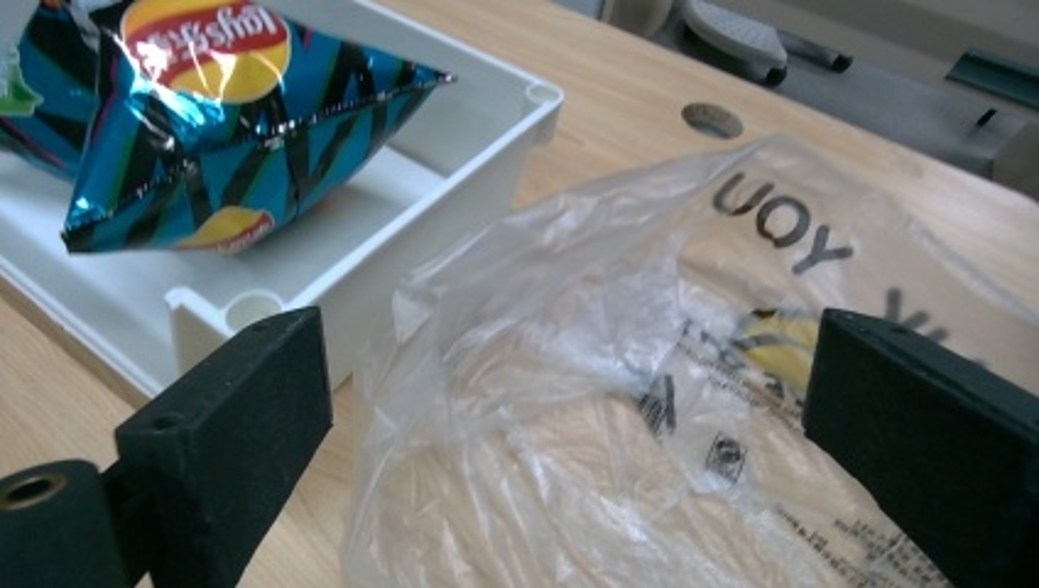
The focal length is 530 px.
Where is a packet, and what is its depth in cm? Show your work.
Position in the image: (251, 109)
Edges: (94, 126), (400, 126)
Size in pixels = 400 − 94 = 306 px
Real size ≈ 12.1 cm
Depth = focal length × real size / size in pixels = 530 × 12.1 / 306 = 21.0 cm
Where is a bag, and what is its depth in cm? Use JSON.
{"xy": [589, 456], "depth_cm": 22.6}
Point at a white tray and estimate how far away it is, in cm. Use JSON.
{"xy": [153, 305], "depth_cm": 24.6}
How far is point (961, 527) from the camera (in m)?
0.07
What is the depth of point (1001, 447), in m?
0.06
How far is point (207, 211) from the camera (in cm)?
20.6
